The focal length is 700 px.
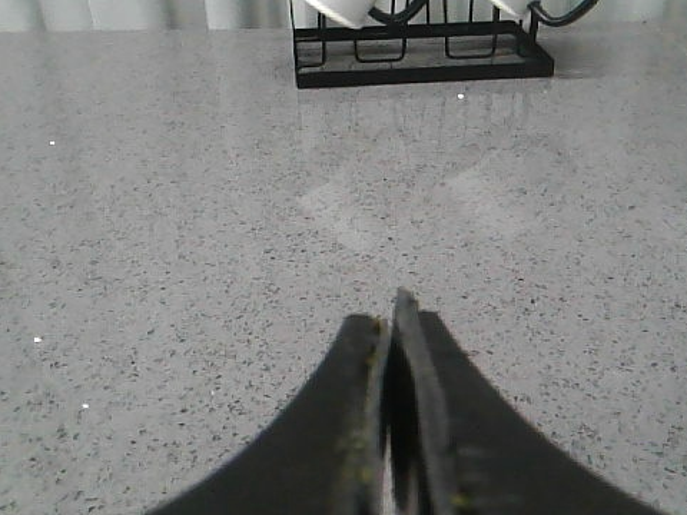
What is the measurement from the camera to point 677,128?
49.7 cm

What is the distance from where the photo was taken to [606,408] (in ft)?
0.924

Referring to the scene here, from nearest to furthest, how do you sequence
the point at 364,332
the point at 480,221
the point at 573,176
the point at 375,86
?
the point at 364,332 → the point at 480,221 → the point at 573,176 → the point at 375,86

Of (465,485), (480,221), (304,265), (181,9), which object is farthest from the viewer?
(181,9)

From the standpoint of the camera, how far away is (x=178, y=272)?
370 millimetres

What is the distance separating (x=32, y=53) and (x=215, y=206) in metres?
0.364

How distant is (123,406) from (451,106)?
34.8cm

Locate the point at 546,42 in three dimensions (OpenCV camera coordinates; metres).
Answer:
(0.201, -0.214, 0.673)

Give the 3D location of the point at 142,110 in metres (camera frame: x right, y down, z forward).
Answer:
(-0.156, -0.114, 0.550)

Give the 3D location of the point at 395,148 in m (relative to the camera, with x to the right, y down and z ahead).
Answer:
(0.036, -0.076, 0.483)

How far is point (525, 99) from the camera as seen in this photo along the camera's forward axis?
1.808 feet

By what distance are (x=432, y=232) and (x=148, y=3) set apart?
1.593 ft

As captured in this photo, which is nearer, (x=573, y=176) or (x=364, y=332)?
(x=364, y=332)

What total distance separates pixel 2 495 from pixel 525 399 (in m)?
0.196

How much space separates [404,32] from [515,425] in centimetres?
64.4

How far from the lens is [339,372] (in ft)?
0.321

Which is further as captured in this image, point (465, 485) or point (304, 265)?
point (304, 265)

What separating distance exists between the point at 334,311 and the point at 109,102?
1.081ft

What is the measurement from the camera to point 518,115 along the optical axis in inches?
20.65

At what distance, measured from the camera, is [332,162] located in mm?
468

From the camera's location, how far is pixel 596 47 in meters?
0.653

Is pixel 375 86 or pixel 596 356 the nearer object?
pixel 596 356

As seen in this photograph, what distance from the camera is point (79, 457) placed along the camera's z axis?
0.277 m
